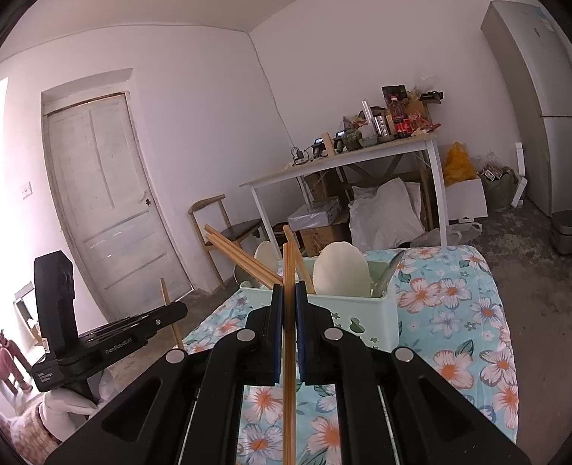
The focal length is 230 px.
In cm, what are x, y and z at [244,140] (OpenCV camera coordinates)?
(-40.9, -92.0, 213.9)

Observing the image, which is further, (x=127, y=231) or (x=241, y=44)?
(x=241, y=44)

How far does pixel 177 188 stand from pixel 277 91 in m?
1.74

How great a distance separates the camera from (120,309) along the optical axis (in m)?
1.39

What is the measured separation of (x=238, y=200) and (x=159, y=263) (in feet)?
2.96

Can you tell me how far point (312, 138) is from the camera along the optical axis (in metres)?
2.42

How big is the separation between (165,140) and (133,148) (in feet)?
1.01

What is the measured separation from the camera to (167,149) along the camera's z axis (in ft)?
5.16

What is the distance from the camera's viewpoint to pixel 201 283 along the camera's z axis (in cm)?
180.0

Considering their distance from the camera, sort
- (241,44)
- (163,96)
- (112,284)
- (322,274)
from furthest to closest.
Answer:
(241,44) > (163,96) > (112,284) > (322,274)

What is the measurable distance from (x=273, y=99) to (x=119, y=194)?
2043 millimetres

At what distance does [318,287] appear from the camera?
213 millimetres

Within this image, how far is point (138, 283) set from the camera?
154.7 centimetres

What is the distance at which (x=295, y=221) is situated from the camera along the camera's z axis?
60.45 inches

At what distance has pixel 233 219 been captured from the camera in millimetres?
1993

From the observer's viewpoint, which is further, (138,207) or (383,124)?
(138,207)

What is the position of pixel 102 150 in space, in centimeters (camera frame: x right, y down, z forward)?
(-146.7, -66.1, 130.7)

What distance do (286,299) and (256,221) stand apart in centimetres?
161.8

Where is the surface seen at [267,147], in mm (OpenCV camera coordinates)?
(-198, -917, 2366)

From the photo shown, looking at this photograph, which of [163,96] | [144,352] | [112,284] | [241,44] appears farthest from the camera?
[241,44]

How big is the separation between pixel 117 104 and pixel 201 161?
99.6 centimetres

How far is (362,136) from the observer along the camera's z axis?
125.8 centimetres
